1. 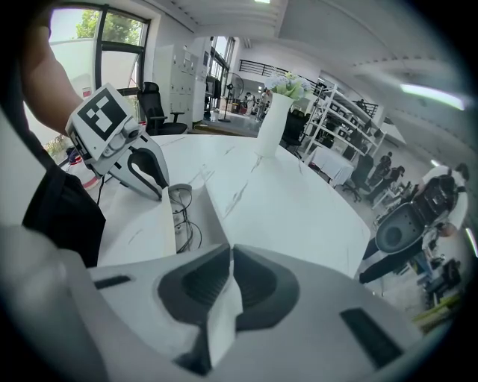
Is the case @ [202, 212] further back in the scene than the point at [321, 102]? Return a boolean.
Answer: False
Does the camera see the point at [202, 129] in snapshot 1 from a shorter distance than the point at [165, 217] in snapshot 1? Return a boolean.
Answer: False
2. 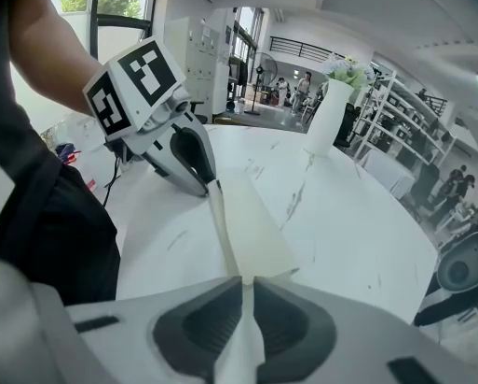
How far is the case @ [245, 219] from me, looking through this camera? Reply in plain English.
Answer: Its depth is about 0.165 meters.
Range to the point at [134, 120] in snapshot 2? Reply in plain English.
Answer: Roughly 0.106 meters from the viewpoint.
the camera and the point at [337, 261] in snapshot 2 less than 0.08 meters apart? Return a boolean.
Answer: False
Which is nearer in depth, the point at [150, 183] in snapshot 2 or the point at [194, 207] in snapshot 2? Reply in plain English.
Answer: The point at [194, 207] in snapshot 2 is closer.
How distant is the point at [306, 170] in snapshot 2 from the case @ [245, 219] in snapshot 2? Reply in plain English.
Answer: It comes to 0.254 meters.
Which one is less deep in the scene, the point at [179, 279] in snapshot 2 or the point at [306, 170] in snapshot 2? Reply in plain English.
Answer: That would be the point at [179, 279] in snapshot 2.
